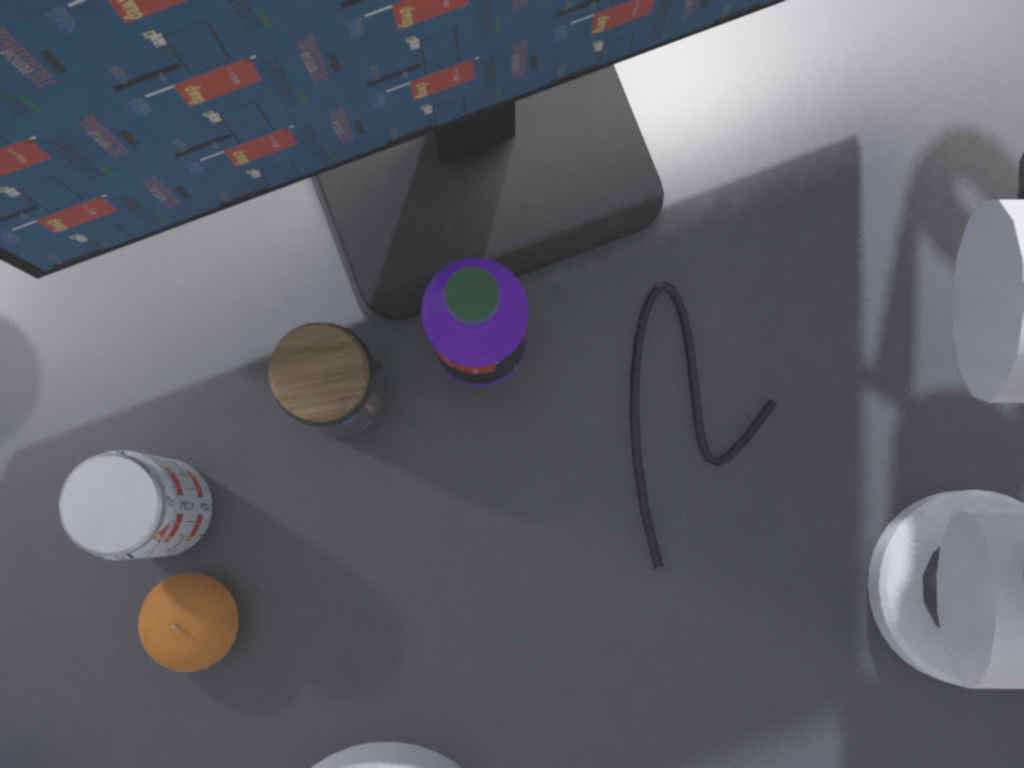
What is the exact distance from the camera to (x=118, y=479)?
77.1cm

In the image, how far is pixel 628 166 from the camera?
2.983 ft

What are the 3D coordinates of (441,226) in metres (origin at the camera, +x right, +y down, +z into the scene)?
(-0.048, -0.107, 0.905)

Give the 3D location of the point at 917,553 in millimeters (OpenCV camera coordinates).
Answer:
(261, 109, 856)

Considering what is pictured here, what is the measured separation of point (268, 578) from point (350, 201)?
0.261 metres

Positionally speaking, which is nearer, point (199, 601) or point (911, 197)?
point (199, 601)

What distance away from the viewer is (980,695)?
2.891 feet

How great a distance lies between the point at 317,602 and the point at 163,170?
12.86 inches

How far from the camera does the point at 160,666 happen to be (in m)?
0.883

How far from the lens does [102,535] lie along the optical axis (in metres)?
0.767

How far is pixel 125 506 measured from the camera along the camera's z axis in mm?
769

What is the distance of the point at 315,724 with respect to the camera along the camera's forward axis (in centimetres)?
87.9

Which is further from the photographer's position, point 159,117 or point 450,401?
point 450,401

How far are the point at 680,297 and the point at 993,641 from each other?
1.052 ft

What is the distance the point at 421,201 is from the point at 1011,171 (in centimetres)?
40.8

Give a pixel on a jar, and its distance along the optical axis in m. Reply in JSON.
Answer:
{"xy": [134, 506], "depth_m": 0.769}

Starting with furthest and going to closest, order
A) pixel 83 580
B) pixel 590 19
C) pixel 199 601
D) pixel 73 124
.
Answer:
pixel 83 580
pixel 199 601
pixel 590 19
pixel 73 124

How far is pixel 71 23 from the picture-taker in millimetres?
506
